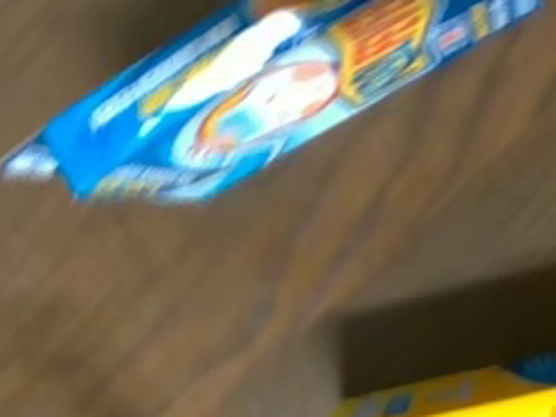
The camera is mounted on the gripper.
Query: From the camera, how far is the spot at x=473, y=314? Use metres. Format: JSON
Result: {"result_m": 0.30}
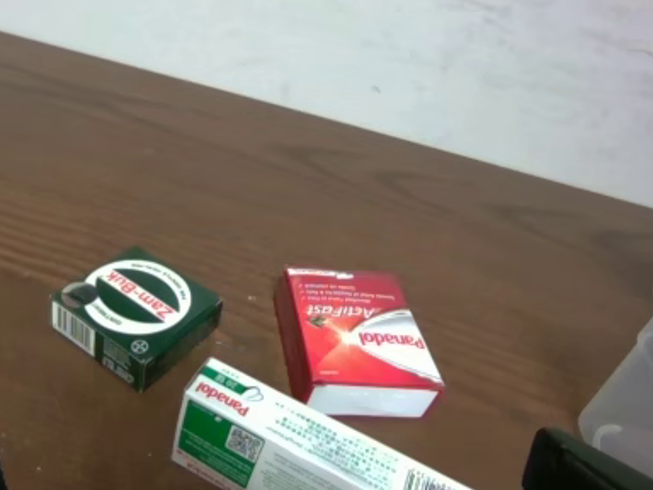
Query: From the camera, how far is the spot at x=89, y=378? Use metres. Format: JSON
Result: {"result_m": 0.26}
